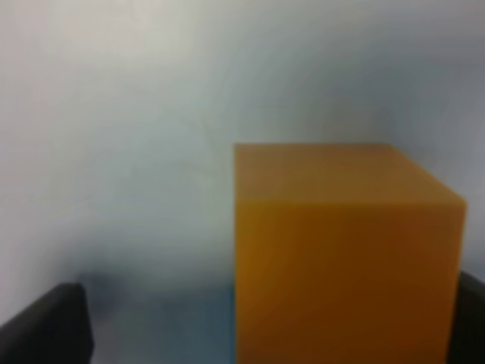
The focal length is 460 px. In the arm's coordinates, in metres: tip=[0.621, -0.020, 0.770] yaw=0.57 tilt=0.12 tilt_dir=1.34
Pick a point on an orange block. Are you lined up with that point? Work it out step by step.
Orange block: pixel (342, 250)
Spot straight below the gripper: (253, 297)
Gap right in the picture ≈ 0.012 m
Gap up in the picture ≈ 0.028 m
Picture right, in the arm's axes = (cos(yaw), sin(yaw)) = (cos(0.57), sin(0.57)) = (0.842, 0.540)
Picture up, in the arm's axes = (-sin(yaw), cos(yaw)) = (-0.540, 0.842)
Move = gap right × picture right + gap up × picture up = 0.012 × (0.842, 0.540) + 0.028 × (-0.540, 0.842) = (-0.005, 0.030) m
Target = tip + move = (0.621, -0.020) + (-0.005, 0.030) = (0.616, 0.010) m
Distance to move = √((-0.005)² + 0.030²) = 0.030 m
Lined up (within 0.02 m)? 0.030 ≥ 0.02, so no
